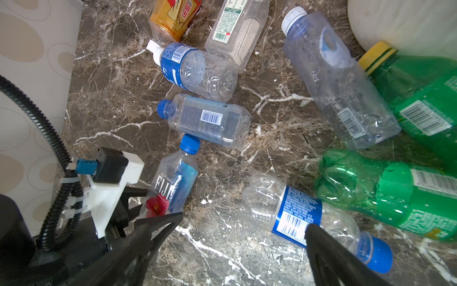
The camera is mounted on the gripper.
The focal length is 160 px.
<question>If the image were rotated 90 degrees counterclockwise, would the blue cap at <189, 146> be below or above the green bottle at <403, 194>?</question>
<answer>Below</answer>
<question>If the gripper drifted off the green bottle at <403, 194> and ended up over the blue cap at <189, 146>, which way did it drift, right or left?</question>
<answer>Left</answer>
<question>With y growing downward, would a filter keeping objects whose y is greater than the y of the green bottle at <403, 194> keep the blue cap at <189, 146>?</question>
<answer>No</answer>
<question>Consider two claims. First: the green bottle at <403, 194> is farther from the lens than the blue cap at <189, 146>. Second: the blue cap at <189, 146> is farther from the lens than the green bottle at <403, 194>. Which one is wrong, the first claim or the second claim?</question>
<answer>The first claim</answer>
